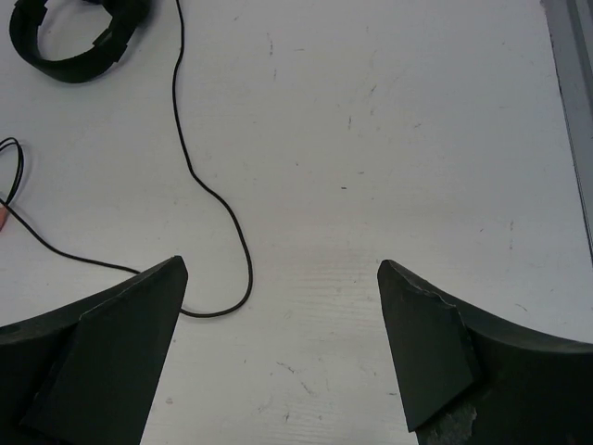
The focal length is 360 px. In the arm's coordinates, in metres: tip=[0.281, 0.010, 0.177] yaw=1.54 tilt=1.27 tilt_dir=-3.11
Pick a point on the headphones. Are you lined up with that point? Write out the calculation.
Headphones: pixel (87, 65)
Going straight down, the gripper lands at: (326, 319)
Error right in the picture ≈ -0.263 m
Error up in the picture ≈ 0.284 m
Picture right, in the arm's axes = (cos(yaw), sin(yaw)) = (cos(1.54), sin(1.54)) = (0.031, 1.000)
Picture up, in the arm's axes = (-sin(yaw), cos(yaw)) = (-1.000, 0.031)
Move = error right * picture right + error up * picture up = -0.263 * (0.031, 1.000) + 0.284 * (-1.000, 0.031) = (-0.292, -0.254) m
Target = tip + move = (0.281, 0.010) + (-0.292, -0.254) = (-0.011, -0.244) m
Distance to move = sqrt((-0.292)^2 + (-0.254)^2) = 0.387 m
Lined up (within 0.02 m)? 0.387 >= 0.02, so no
